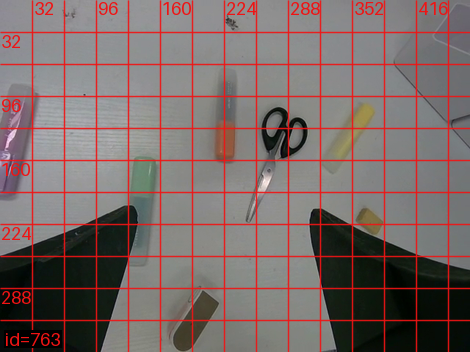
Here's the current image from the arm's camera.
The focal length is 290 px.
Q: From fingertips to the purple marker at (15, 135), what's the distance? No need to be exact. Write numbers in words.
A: Ten inches
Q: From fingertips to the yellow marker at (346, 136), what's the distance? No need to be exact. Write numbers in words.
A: Twelve inches
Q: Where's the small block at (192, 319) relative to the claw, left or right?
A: Left
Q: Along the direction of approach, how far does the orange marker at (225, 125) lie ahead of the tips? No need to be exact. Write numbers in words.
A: Eight inches
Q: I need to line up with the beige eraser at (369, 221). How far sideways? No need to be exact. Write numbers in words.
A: Right: eight inches
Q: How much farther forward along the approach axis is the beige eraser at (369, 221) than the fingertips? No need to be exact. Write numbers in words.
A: Five inches
